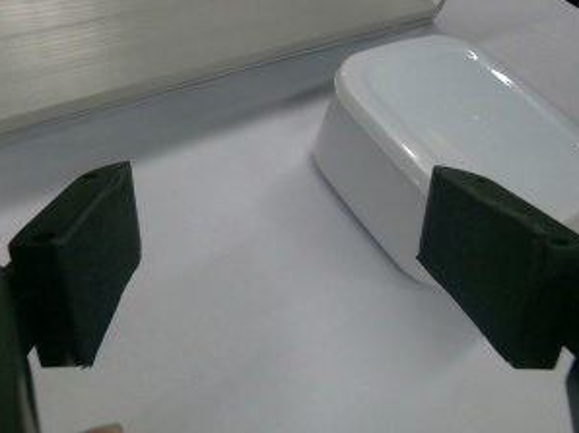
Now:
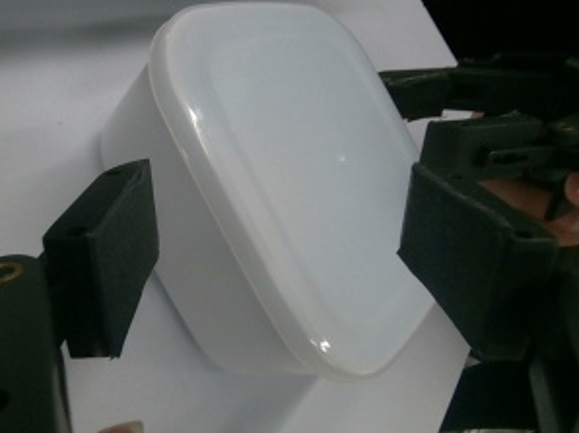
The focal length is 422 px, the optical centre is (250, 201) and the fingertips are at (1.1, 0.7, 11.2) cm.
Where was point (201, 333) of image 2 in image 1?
[402, 257]
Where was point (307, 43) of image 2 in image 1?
[439, 54]
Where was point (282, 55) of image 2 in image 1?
[420, 64]
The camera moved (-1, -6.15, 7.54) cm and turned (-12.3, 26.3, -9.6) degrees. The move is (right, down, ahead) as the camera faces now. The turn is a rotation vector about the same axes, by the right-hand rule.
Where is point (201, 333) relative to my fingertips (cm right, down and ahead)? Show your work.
Same point in image 1: (402, 257)
Lens distortion: small
Corrected for the turn = (402, 257) rotated by (12.3, -26.3, 9.6) degrees = (199, 172)
Disparity in y = 172 − 333 = -161 px
Pixels from centre = 172 − 201 = -29 px
Depth = (focal length × move down − pixels from centre × move ahead) / disparity = (422 × (-6.15) − (-29) × 7.54) / (-161) = (-2595.3 − (-218.66)) / (-161) = -2376.64 / (-161) = 14.8 cm
Right of the camera = (x − centre x) × depth / focal length = (201 − 250) × 14.8 / 422 = -1.7 cm
Down from the camera = (y − centre y) × depth / focal length = (333 − 201) × 14.8 / 422 = 4.6 cm
From the fingertips = (right, down, depth) − fingertips = (-1.7, 4.6, 14.8) − (1.1, 0.7, 11.2) = (-2.8, 3.9, 3.6) cm
Between the fingers? no
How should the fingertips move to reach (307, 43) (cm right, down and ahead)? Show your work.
Same point in image 1: (439, 54)
Lens distortion: small
Corrected for the turn = (439, 54) rotated by (12.3, -26.3, 9.6) degrees = (270, -17)
Disparity in y = -17 − 43 = -60 px
Pixels from centre = -17 − 201 = -218 px
Depth = (focal length × move down − pixels from centre × move ahead) / disparity = (422 × (-6.15) − (-218) × 7.54) / (-60) = (-2595.3 − (-1643.72)) / (-60) = -951.58 / (-60) = 15.9 cm
Right of the camera = (x − centre x) × depth / focal length = (307 − 250) × 15.9 / 422 = 2.1 cm
Down from the camera = (y − centre y) × depth / focal length = (43 − 201) × 15.9 / 422 = -6.0 cm
From the fingertips = (right, down, depth) − fingertips = (2.1, -6.0, 15.9) − (1.1, 0.7, 11.2) = (1.0, -6.7, 4.7) cm
Between the fingers? no
